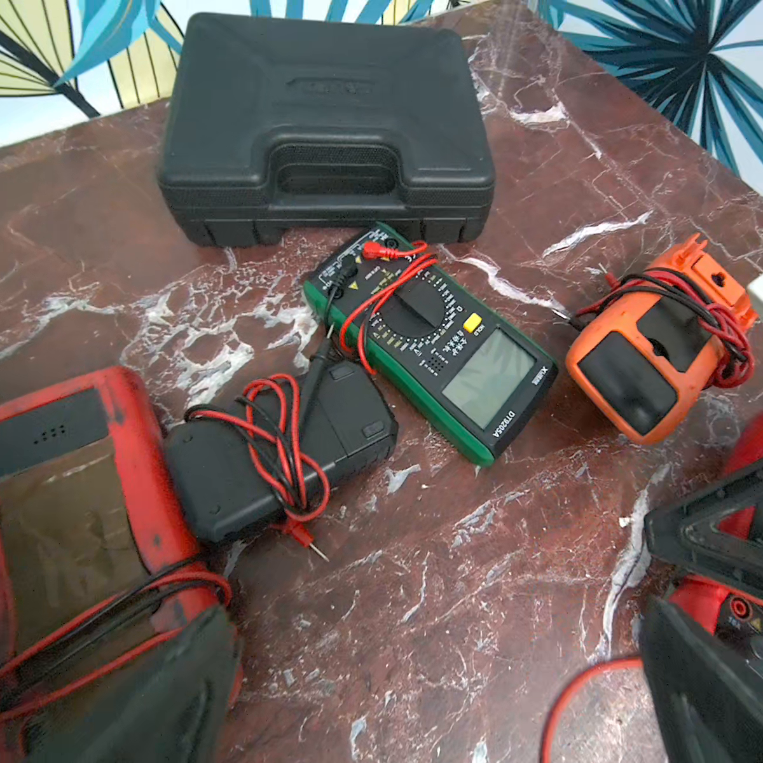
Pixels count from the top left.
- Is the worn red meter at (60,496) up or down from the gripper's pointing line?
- In the gripper's own frame, the vertical direction toward the worn red meter at (60,496) is down.
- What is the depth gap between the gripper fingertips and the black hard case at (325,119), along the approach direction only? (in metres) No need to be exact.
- That'd be 0.29 m.
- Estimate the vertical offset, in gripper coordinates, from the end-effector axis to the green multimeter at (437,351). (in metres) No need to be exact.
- The gripper's vertical error to the green multimeter at (437,351), expressed in its own frame, is 0.02 m down.
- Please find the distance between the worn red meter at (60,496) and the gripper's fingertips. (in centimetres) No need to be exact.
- The fingertips are 22 cm from the worn red meter at (60,496).
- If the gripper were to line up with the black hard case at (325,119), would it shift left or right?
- Left for the black hard case at (325,119).
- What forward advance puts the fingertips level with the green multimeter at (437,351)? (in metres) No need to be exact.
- 0.19 m in the pointing direction.
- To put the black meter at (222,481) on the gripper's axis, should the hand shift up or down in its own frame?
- For pointing at the black meter at (222,481), the required vertical shift in the gripper frame is down.
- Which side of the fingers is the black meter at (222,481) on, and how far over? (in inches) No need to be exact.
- I'd say 4 in left.
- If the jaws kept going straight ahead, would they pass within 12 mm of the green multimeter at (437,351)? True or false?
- false
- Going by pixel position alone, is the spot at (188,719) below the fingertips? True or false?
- True.
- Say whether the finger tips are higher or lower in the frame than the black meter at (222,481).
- In the frame, the finger tips appear lower than the black meter at (222,481).
